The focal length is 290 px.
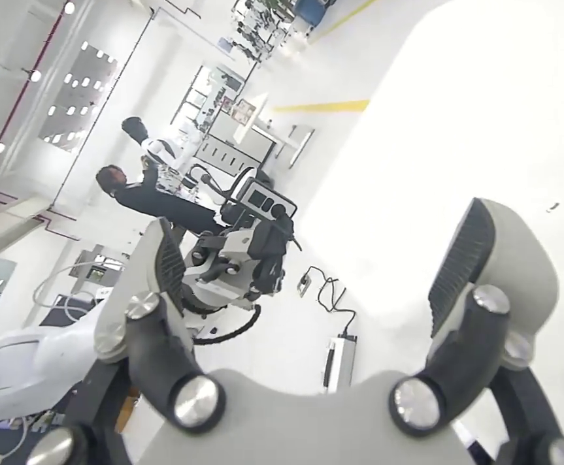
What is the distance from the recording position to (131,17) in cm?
584.1

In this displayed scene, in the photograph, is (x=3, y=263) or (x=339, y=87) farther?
(x=3, y=263)

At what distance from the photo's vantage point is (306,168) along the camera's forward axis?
2.73 m

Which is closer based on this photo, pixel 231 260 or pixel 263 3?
pixel 231 260

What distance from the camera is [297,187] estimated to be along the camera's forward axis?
8.946ft

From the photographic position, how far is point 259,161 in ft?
13.64

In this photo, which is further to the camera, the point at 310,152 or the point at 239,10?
the point at 239,10

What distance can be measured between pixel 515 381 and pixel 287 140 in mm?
3164

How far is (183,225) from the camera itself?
324.2 centimetres

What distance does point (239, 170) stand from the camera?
4.12 m

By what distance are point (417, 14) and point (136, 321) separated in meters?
2.83

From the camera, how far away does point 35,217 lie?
20.572 feet

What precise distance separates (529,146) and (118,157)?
7309mm

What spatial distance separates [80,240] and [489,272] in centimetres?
759.6

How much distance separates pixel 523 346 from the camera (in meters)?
0.07

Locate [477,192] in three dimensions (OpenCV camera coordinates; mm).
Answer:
(234, -47, 318)

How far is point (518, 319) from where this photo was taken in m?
0.07

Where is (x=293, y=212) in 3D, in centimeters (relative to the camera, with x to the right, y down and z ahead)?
(1.6, -2.6, 34.7)

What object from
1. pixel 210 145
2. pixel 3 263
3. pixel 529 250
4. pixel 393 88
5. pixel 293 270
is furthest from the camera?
pixel 3 263

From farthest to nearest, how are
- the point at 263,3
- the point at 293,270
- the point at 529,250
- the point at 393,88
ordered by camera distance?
1. the point at 263,3
2. the point at 293,270
3. the point at 393,88
4. the point at 529,250

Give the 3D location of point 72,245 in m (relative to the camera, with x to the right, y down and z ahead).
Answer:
(-4.146, 0.194, 6.411)

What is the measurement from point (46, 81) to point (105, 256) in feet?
11.91

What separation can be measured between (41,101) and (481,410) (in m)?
7.99
